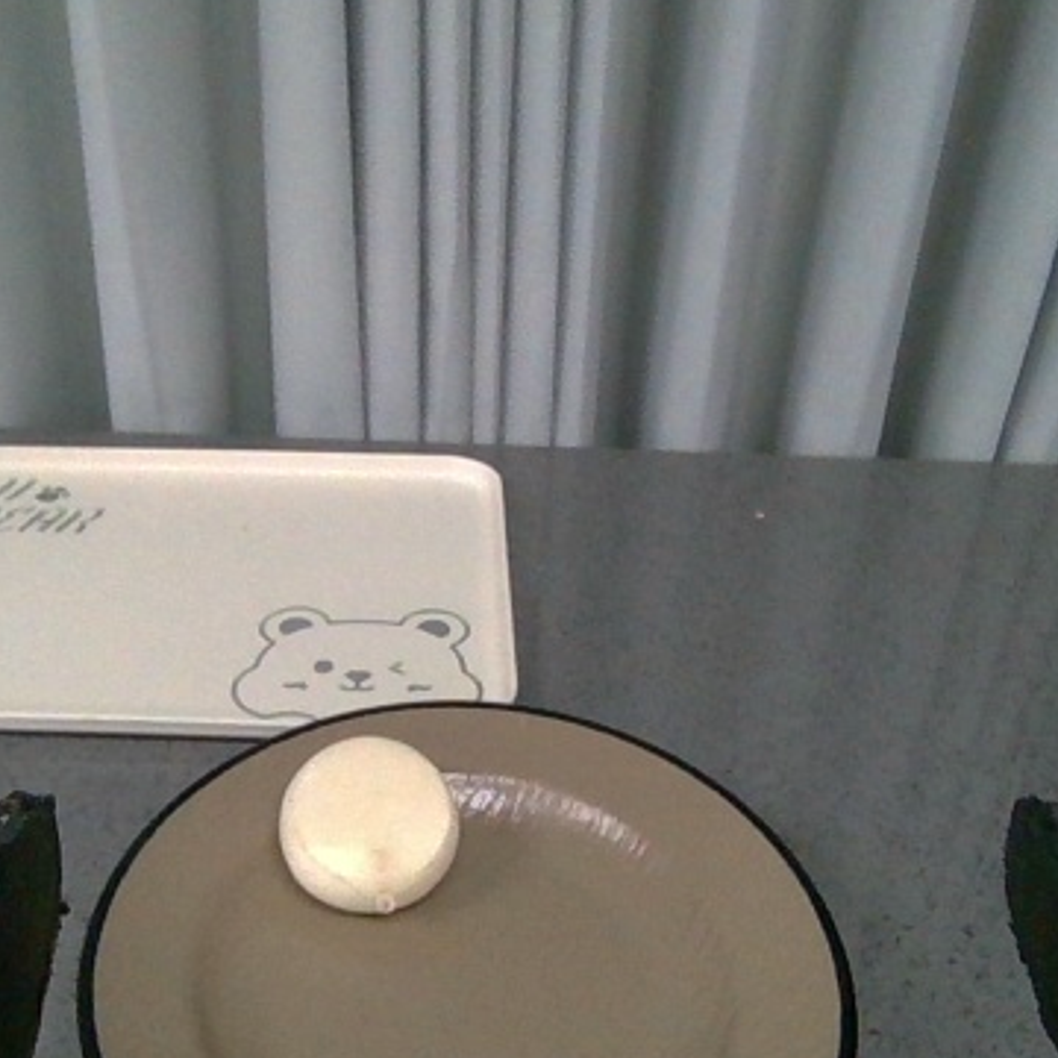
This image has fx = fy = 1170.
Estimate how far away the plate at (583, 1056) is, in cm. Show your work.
True size: about 22.1 cm
Opposite edges: (80, 983), (850, 983)
Apparent size = 850 - 80 = 770 px
Distance = focal length * true size / apparent size = 1170 * 22.1 / 770 = 33.6 cm
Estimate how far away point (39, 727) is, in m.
0.497
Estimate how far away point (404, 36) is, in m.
0.625
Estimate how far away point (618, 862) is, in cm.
40.2
